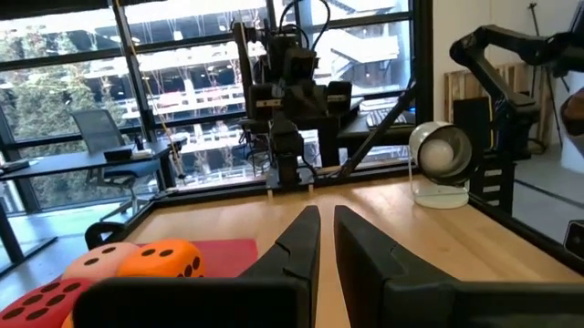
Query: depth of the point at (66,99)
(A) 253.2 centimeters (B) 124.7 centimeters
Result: A
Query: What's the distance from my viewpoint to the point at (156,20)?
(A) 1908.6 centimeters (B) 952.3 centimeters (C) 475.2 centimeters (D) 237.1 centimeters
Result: D
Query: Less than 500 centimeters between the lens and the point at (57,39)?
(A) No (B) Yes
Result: B
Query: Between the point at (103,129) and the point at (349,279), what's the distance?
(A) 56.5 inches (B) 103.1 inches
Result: B
